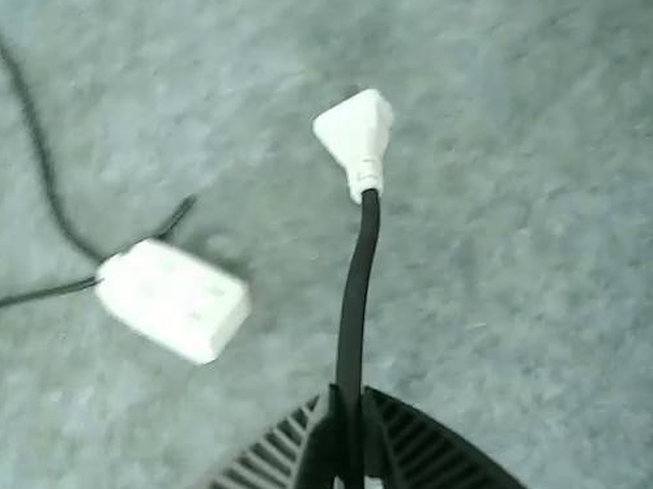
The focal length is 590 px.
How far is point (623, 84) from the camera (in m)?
0.243
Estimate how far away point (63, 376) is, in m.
0.247
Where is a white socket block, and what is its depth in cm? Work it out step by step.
Pixel: (171, 296)
Opposite edges: (105, 260), (235, 331)
Apparent size = √((235 − 105)² + (331 − 260)²) = 148 px
True size ≈ 5.9 cm
Depth = focal length × true size / apparent size = 590 × 5.9 / 148 = 23.5 cm
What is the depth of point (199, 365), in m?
0.244
